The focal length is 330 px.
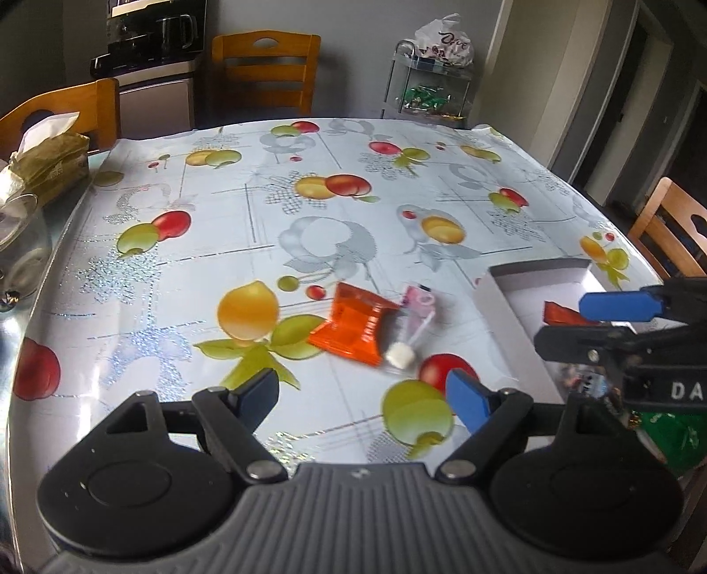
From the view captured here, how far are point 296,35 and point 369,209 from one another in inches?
43.77

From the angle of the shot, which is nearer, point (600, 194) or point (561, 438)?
point (561, 438)

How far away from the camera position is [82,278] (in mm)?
243

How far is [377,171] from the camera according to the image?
1.519 feet

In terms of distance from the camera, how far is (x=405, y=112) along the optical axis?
131.8 centimetres

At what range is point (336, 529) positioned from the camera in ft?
0.14

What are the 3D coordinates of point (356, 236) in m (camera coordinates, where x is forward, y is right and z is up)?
(0.352, -0.002, 0.063)

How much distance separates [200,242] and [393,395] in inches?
9.49

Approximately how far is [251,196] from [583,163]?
3.17 m

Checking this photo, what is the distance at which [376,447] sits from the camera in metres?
0.21

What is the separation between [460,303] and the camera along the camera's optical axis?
0.31 meters

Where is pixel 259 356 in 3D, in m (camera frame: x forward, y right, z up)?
(0.239, -0.076, -0.047)

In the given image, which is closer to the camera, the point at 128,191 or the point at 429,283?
the point at 429,283

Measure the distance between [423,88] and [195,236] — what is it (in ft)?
4.59

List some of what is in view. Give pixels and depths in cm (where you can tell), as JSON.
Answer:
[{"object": "orange snack packet", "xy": [354, 325], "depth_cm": 24.8}, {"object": "green bag", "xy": [671, 435]}, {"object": "shallow white box", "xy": [504, 309], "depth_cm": 26.5}]

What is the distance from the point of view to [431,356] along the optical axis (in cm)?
26.2

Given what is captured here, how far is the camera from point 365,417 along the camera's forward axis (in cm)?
22.0

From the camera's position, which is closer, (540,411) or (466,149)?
(540,411)
